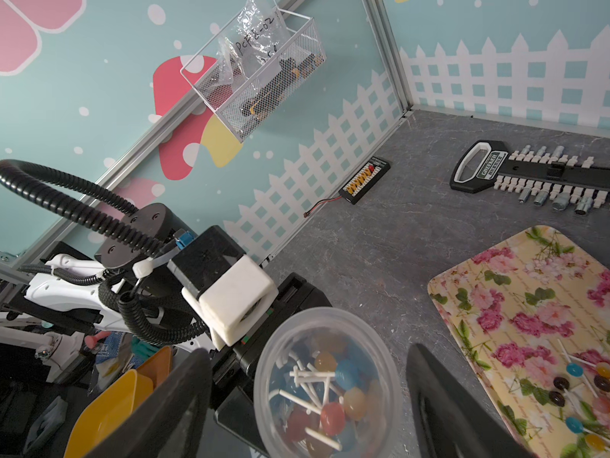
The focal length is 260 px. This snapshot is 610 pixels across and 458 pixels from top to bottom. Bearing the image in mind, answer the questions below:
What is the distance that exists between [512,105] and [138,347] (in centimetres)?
121.9

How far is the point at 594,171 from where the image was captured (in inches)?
16.56

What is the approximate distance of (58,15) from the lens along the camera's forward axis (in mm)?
446

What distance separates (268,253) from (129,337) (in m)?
0.537

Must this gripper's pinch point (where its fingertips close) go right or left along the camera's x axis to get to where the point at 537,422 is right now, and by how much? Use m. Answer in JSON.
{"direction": "right", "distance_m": 0.286}

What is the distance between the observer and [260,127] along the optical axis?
686 mm

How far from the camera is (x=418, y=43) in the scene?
2.204ft

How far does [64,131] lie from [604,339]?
0.939m

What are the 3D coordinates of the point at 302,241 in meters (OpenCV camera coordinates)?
(-0.006, 0.031, 0.742)

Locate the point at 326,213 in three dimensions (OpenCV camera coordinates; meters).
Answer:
(0.064, -0.043, 0.752)

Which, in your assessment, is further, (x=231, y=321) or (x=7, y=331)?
(x=7, y=331)

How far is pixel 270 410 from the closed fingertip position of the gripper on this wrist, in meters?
0.022

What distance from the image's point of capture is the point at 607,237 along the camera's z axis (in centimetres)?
37.9

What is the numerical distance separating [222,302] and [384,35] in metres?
0.843

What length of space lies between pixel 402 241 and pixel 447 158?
23.6cm

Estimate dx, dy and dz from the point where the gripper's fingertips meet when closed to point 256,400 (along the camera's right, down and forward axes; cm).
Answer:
(-2.0, 1.4, 0.6)

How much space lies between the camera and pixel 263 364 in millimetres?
107

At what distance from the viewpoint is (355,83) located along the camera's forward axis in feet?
2.486

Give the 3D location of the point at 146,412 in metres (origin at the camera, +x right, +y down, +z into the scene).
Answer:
(-0.041, 0.044, 0.067)

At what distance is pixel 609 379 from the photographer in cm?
30.6

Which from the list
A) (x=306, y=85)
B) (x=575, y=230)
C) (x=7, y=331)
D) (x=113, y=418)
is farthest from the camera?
(x=7, y=331)

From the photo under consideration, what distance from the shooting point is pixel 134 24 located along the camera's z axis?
0.493m

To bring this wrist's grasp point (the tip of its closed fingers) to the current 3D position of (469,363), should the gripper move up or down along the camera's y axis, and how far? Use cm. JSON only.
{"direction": "down", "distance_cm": 13.5}

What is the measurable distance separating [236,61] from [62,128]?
0.373m

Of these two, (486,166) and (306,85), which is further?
(306,85)

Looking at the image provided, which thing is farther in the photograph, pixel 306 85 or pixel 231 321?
pixel 306 85

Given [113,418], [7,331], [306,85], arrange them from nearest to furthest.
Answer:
[306,85], [113,418], [7,331]
